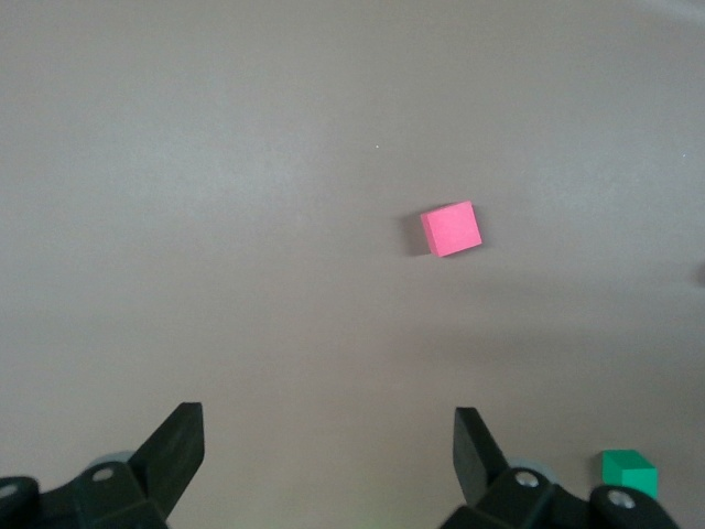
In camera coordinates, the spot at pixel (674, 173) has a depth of 0.601 metres.
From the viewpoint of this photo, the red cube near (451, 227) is 0.555 metres away.
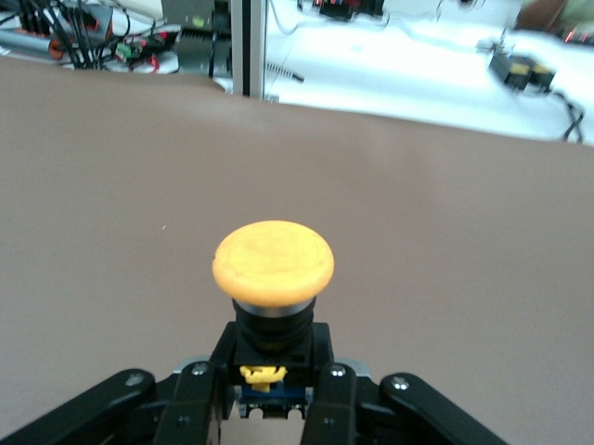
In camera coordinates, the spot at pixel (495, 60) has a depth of 0.768 metres.
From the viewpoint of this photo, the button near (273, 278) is 0.107 metres away.
